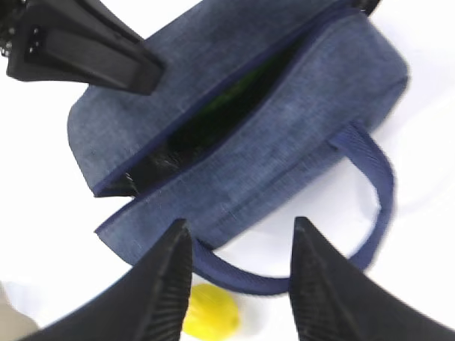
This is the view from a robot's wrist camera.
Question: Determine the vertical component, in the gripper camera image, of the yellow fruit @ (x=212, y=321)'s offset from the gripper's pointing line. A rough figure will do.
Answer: Down: 17 cm.

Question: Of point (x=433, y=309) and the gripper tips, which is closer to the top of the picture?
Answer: The gripper tips.

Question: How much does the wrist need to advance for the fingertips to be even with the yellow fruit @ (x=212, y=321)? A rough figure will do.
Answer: 13 cm.

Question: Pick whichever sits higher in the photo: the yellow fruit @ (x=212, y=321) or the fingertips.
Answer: The fingertips.

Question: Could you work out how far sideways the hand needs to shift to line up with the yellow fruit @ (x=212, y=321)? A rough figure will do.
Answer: Left: 2 cm.

